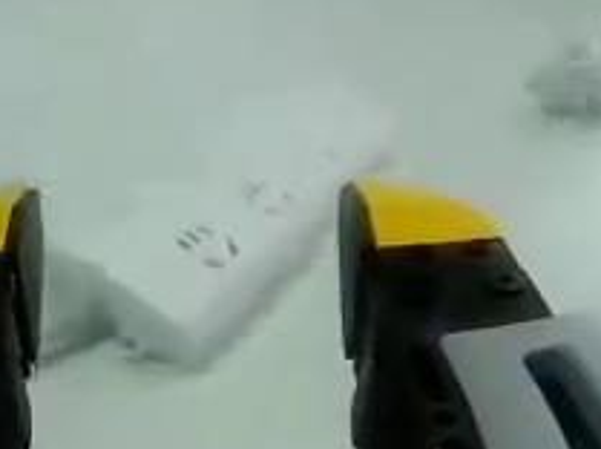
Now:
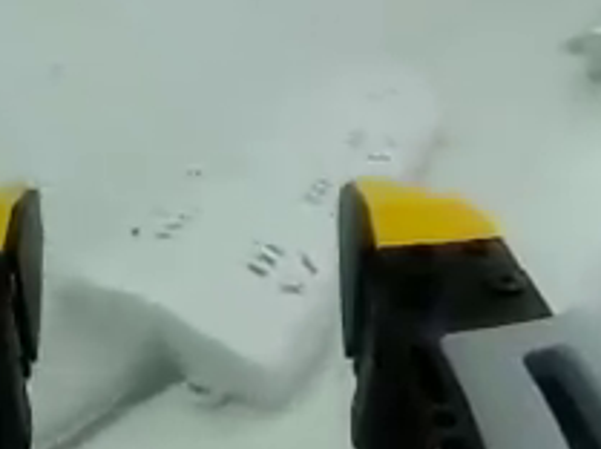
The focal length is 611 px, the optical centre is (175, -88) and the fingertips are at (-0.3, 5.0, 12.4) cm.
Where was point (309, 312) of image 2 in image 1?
[231, 286]
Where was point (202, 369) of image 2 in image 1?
[131, 328]
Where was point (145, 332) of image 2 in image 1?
[88, 297]
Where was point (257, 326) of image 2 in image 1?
[183, 293]
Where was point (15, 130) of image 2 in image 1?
[16, 137]
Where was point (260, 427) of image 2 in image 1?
[182, 382]
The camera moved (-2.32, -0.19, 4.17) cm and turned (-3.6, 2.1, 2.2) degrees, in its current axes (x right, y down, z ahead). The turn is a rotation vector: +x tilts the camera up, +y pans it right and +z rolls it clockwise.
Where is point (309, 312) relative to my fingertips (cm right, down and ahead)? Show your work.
Match in image 1: (231, 286)
Lens distortion: too large to triangulate
Depth by eye ≈ 16.3 cm
Right of the camera ≈ 4.3 cm
Down from the camera ≈ 12.9 cm
From the fingertips = (right, down, depth) − fingertips = (4.3, 12.9, 16.3) − (-0.3, 5.0, 12.4) = (4.6, 7.9, 3.9) cm
Is that point where the fingertips would close? no
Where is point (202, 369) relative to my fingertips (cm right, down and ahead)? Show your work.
Match in image 1: (131, 328)
Lens distortion: too large to triangulate
Depth by eye ≈ 14.9 cm
Right of the camera ≈ 0.8 cm
Down from the camera ≈ 14.1 cm
From the fingertips = (right, down, depth) − fingertips = (0.8, 14.1, 14.9) − (-0.3, 5.0, 12.4) = (1.1, 9.1, 2.5) cm
Is that point where the fingertips would close? no
